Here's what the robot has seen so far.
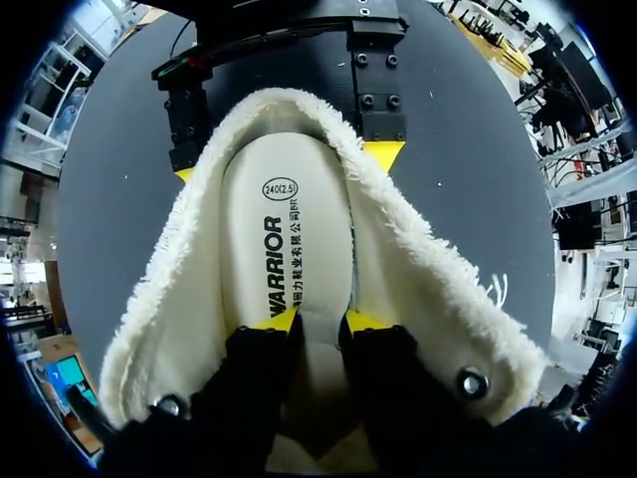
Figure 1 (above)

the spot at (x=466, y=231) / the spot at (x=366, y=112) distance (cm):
10.4
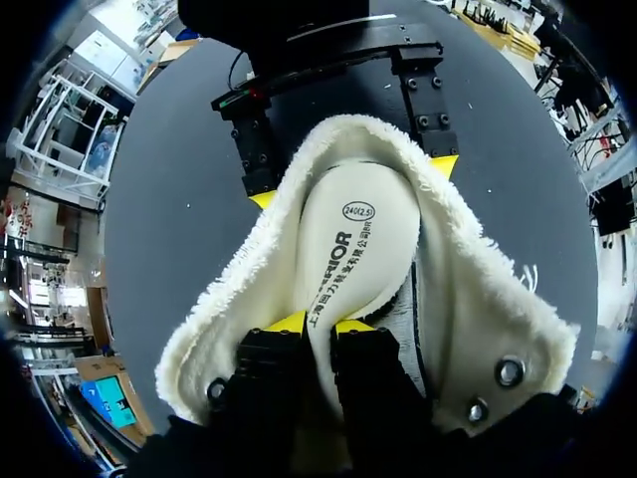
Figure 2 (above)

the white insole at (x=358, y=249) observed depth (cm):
9.8
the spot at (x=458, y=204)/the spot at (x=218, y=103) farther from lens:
spot at (x=218, y=103)
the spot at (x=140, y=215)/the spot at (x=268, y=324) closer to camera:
spot at (x=268, y=324)
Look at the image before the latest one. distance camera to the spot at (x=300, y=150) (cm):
9.6
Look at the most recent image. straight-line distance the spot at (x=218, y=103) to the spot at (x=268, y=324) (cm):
12.7
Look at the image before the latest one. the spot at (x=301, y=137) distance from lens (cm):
9.6
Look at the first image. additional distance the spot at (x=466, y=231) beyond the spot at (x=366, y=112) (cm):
4.1
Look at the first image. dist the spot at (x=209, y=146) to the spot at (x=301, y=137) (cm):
4.4
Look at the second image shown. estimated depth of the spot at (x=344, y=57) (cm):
8.1
